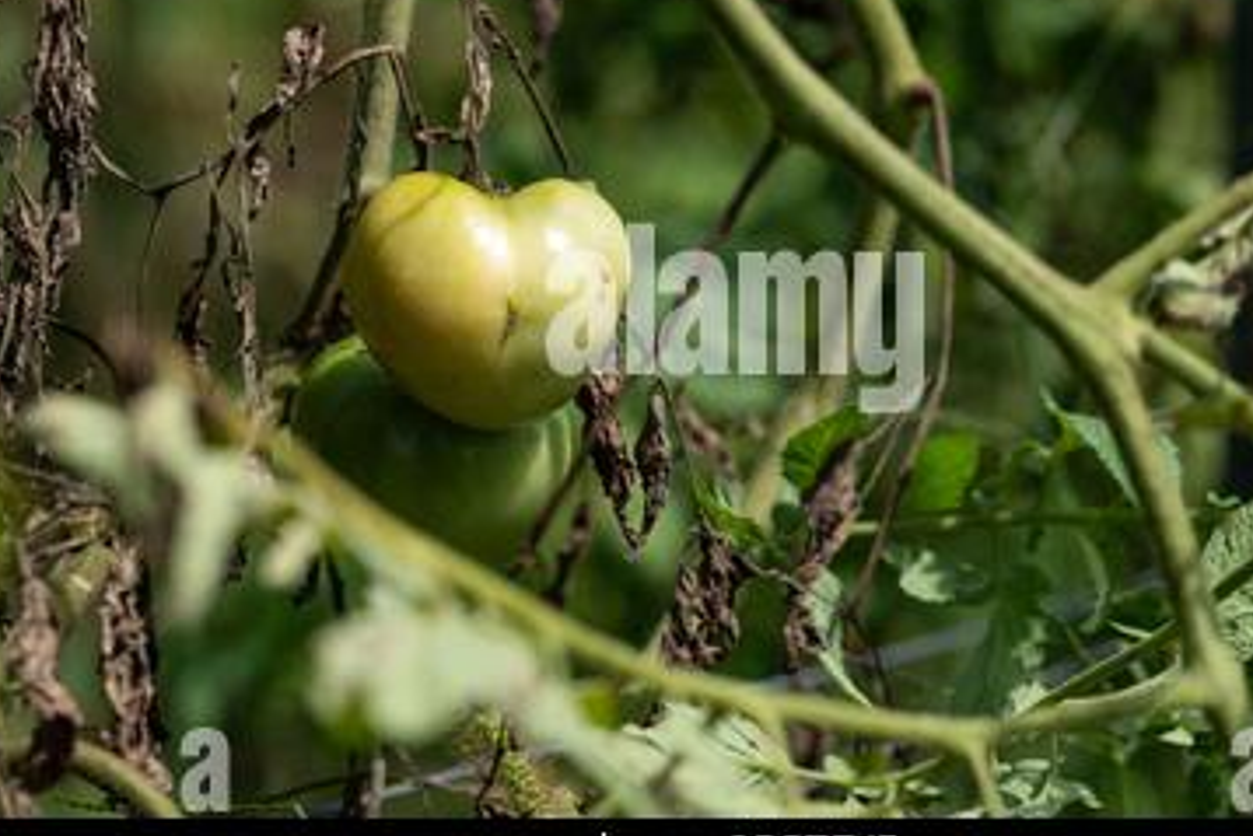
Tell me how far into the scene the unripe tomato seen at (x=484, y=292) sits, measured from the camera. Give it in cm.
about 111.0 cm
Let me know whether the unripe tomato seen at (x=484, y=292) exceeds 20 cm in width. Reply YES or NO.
NO
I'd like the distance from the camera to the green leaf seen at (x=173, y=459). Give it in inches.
about 33.4 in
